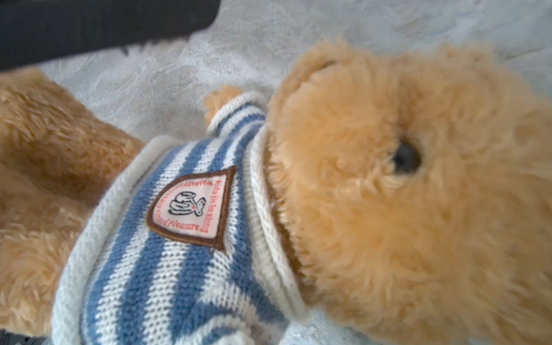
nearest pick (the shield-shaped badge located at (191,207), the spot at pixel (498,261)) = spot at pixel (498,261)
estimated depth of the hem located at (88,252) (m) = 0.095
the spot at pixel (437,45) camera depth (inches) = 7.9
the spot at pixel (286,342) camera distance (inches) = 6.7
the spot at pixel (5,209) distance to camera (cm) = 10.1
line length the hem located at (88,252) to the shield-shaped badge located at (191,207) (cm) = 4.3
